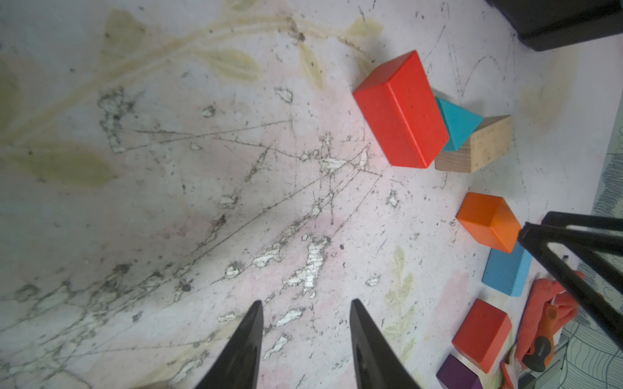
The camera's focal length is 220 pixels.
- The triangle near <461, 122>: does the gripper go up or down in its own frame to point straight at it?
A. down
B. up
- B. up
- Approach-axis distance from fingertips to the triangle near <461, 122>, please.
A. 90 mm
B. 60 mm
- A. 90 mm
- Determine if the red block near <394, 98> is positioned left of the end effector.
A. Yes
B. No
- B. No
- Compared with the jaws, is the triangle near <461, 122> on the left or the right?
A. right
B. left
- A. right
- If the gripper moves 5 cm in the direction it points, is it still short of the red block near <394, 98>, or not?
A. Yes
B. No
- A. Yes
